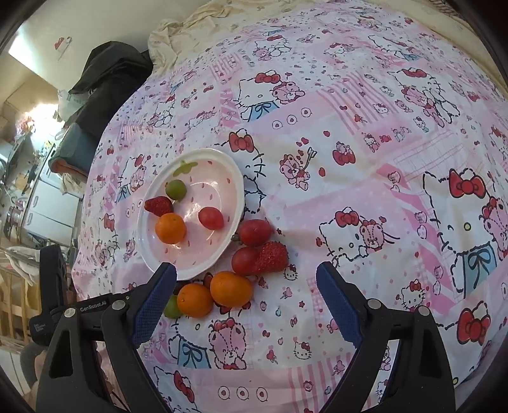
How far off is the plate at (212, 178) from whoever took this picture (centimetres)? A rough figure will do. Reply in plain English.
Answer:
Somewhere near 29 centimeters.
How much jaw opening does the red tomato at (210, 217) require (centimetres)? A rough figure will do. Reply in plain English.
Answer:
3 centimeters, roughly.
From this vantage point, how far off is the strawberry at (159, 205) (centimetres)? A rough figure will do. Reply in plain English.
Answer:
28 centimeters or so.
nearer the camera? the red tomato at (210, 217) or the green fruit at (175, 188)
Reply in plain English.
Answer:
It looks like the red tomato is nearer.
